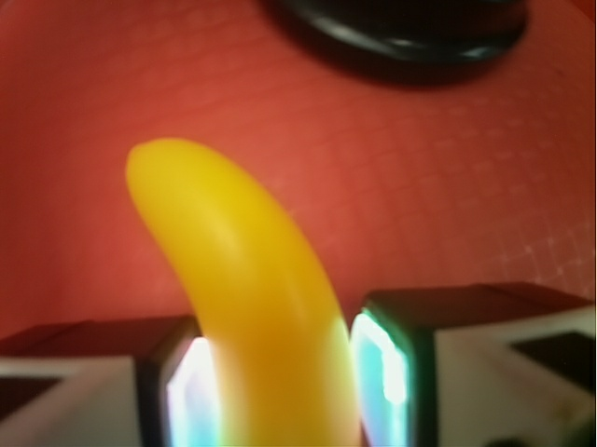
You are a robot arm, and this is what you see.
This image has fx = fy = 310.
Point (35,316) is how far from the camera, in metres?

0.067 m

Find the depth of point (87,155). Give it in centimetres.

7.4 cm

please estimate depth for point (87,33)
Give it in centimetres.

8.0 cm

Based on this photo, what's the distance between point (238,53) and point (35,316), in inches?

3.3 in

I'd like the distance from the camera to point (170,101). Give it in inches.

3.1 in

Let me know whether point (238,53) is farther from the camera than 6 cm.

yes

